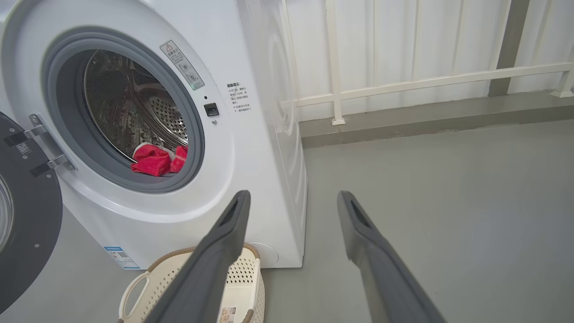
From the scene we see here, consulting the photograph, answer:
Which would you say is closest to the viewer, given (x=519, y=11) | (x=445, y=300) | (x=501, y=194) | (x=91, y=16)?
(x=91, y=16)

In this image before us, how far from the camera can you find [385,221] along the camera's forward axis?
2.346ft

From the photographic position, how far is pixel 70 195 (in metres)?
0.548

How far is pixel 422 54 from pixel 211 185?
4.081 ft

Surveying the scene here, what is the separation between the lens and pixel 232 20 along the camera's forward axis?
0.303 meters

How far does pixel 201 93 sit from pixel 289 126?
272 mm

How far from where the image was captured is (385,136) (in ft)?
3.859

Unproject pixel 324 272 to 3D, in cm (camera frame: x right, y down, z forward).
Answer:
(10.5, 25.2, 61.1)

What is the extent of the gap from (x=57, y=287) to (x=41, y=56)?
792mm

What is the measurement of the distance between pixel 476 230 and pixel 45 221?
1.082 metres

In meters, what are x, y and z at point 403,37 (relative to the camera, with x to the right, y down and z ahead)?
(0.584, -0.711, 1.081)

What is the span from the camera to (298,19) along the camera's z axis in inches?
43.01

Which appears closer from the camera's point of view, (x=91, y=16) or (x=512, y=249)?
(x=91, y=16)

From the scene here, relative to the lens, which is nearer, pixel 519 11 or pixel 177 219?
pixel 177 219

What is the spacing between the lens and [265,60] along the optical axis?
15.93 inches

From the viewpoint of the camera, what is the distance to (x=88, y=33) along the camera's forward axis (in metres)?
0.342

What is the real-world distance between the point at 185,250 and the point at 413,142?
3.620ft

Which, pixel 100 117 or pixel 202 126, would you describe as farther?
pixel 100 117

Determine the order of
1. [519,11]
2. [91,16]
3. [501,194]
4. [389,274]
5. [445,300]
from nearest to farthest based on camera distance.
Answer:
1. [389,274]
2. [91,16]
3. [445,300]
4. [501,194]
5. [519,11]

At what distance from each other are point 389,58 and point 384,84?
128 mm

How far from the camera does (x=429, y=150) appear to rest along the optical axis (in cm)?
101.5

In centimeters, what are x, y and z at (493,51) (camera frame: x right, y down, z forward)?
(105.7, -65.9, 107.6)

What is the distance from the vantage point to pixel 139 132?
2.475 feet
